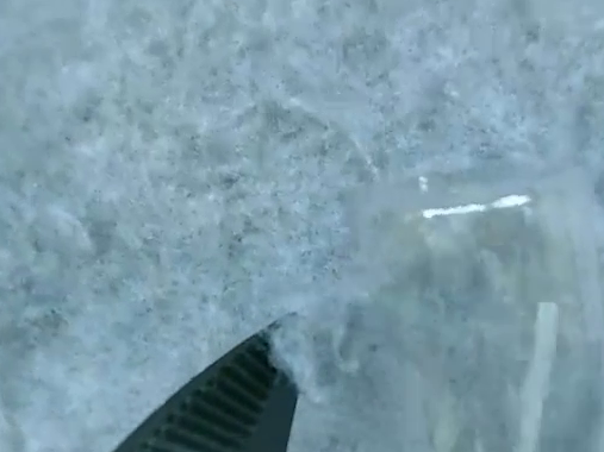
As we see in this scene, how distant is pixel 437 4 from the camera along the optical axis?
0.371 feet

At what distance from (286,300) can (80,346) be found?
0.05 m

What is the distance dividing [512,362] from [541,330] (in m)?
0.01

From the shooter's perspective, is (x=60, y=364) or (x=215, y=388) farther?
(x=60, y=364)

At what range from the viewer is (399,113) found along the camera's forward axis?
0.12 m

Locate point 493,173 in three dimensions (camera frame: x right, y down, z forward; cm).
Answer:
(4.3, -1.2, 11.9)

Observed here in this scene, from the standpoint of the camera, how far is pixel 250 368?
0.11 meters

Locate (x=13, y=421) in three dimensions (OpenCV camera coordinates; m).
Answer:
(-0.072, 0.049, 0.137)

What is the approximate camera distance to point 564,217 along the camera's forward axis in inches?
4.71

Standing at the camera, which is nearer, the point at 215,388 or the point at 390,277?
the point at 215,388

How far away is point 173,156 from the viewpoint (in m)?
0.12

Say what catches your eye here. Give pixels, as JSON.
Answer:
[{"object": "clear bottle", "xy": [484, 318]}]

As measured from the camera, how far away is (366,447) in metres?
0.13

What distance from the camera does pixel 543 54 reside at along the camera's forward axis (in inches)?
4.47

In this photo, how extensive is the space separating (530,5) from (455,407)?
3.67 inches

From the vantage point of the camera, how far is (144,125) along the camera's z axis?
0.399ft

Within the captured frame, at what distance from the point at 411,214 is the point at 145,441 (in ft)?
0.23
